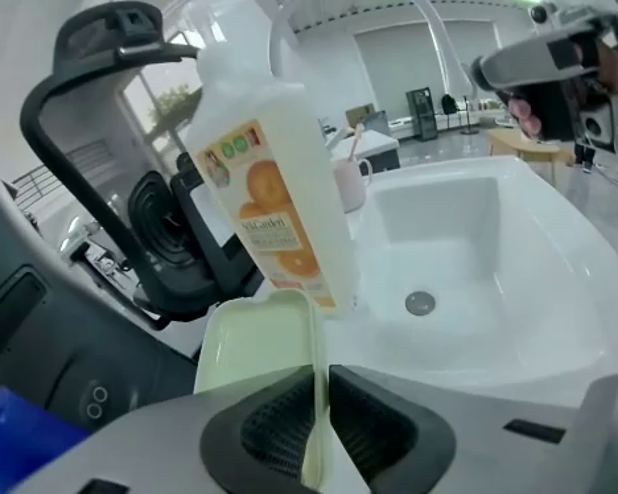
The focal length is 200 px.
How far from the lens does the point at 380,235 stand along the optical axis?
0.474m

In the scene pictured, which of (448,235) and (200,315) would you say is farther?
(200,315)

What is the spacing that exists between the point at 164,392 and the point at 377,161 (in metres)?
1.106

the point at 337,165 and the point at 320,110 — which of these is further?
the point at 320,110

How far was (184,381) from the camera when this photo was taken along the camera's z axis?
0.314 metres

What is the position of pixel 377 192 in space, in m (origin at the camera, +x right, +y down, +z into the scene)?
(0.155, -0.129, 0.446)

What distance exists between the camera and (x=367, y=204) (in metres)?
0.431

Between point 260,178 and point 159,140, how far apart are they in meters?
6.702

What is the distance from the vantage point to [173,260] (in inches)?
19.65

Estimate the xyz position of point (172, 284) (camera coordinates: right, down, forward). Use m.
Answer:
(-0.363, 0.091, 0.471)

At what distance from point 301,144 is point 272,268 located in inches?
4.70

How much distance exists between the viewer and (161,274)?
45.9cm

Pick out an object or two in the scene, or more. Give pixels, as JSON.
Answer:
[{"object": "pale yellow plastic tray", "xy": [242, 348]}]

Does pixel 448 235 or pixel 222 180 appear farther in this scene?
pixel 448 235

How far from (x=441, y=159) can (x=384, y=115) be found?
157.3 cm

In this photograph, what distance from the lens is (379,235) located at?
467 millimetres

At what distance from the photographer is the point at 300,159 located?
148 mm

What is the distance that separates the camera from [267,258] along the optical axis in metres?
0.195
